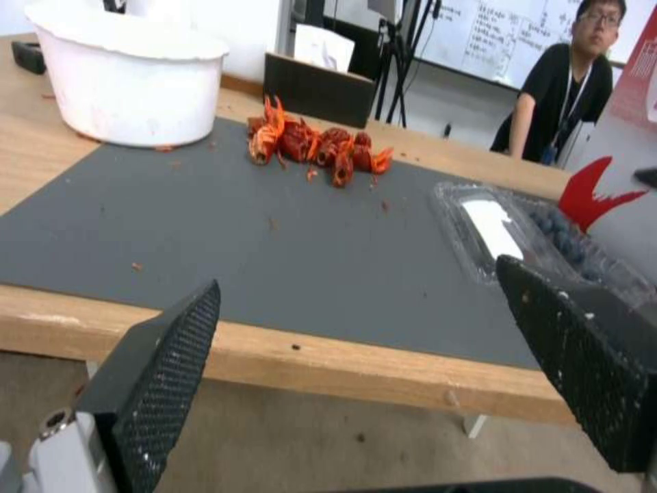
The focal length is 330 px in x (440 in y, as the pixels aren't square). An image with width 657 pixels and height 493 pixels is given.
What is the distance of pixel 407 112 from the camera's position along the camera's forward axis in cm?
291.9

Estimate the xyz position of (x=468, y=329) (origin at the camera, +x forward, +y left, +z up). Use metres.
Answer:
(0.292, -0.122, -0.052)

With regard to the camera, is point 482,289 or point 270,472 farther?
point 270,472

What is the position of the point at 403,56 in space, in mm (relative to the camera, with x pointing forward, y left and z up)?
(2014, -452, 882)

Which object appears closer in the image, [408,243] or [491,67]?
[408,243]

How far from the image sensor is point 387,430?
1.151 metres

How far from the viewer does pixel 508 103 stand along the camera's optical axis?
2.935 meters

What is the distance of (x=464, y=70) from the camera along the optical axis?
8.514ft

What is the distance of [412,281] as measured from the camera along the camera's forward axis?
1.075 feet

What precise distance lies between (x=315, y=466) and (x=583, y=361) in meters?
1.041

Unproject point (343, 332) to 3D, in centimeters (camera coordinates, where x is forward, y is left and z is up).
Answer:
(25.5, -1.2, -4.7)

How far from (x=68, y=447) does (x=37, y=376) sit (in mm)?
1335

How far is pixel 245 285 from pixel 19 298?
0.144m

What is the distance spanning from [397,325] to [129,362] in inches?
8.80

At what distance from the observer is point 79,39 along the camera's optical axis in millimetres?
335

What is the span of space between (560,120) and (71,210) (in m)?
2.192

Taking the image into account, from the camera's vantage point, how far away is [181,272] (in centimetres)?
26.3

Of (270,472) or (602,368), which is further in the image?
(270,472)

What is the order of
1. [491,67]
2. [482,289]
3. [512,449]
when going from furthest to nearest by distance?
[491,67]
[512,449]
[482,289]

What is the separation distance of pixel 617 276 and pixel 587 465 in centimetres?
116.0

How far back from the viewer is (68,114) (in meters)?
0.392

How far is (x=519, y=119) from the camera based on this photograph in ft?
5.599

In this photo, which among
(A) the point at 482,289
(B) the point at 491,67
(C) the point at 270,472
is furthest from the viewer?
(B) the point at 491,67
